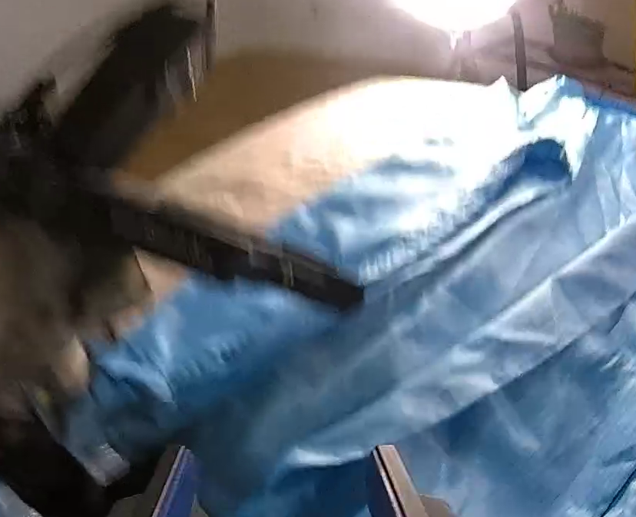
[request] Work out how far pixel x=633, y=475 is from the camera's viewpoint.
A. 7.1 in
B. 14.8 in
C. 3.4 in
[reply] A
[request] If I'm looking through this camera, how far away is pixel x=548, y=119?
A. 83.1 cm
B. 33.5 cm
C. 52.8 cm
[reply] C
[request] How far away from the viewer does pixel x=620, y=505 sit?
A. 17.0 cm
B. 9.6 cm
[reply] A
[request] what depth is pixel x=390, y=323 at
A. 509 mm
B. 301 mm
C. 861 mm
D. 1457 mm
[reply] B
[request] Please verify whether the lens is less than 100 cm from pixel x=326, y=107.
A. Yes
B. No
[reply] A
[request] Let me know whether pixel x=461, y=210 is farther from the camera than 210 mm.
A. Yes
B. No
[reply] A
